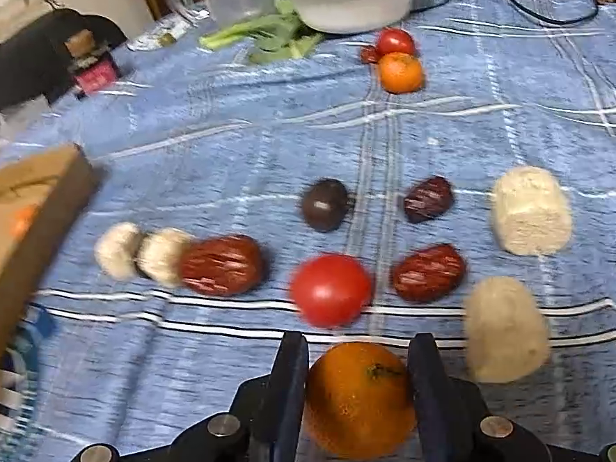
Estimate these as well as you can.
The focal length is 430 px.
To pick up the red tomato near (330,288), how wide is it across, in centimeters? around 3.0 cm
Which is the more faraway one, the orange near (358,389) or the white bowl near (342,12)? the white bowl
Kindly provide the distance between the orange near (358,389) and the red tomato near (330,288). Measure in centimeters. around 6.0 cm
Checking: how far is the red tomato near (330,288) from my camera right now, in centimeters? around 16.1 cm
